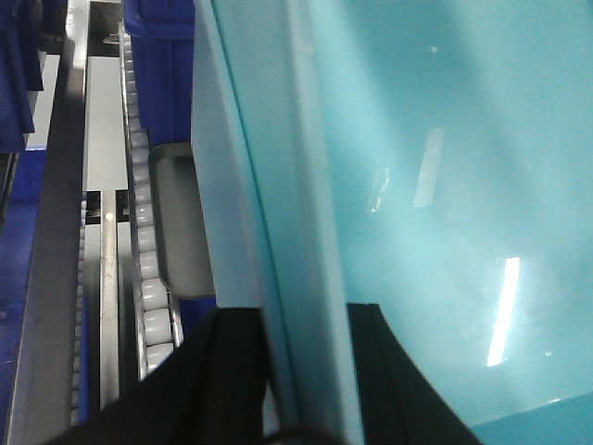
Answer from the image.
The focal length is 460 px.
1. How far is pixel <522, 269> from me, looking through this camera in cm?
21.4
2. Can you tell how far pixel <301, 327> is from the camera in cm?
9.2
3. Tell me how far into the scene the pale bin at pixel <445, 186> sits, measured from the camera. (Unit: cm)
21.7
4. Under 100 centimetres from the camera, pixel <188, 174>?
Yes.
